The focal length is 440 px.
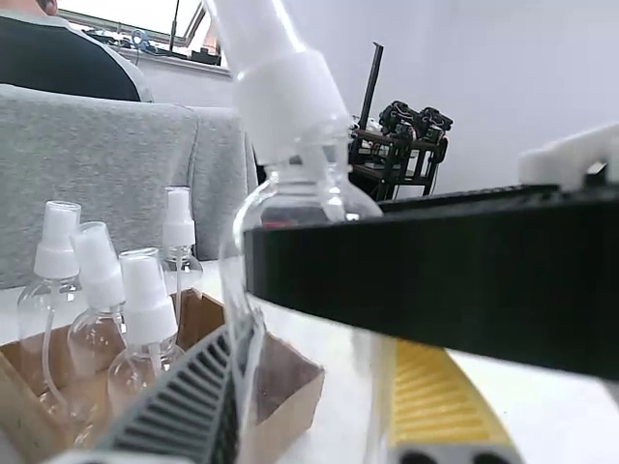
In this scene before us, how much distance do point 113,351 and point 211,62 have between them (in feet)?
6.482

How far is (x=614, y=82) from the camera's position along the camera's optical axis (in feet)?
5.560

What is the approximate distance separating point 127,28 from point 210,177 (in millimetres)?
1743

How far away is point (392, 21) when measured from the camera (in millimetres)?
2409

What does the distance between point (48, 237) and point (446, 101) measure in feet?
7.292

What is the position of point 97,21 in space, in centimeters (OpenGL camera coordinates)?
(-92.0, 90.4, -188.2)

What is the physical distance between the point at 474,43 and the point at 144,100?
1802 millimetres

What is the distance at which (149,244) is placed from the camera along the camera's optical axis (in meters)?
0.491

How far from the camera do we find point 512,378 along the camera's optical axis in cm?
41.7

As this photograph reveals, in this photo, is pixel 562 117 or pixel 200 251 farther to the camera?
pixel 562 117

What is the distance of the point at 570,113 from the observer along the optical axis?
1814mm

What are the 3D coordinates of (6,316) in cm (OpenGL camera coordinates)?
(-26.9, -7.5, -38.6)

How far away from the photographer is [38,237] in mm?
421

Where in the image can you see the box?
[280,383]

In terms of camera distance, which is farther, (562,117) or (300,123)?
(562,117)

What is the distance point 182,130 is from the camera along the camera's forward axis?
0.481 metres

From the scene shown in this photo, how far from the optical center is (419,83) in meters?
2.307

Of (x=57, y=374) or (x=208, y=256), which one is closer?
(x=57, y=374)
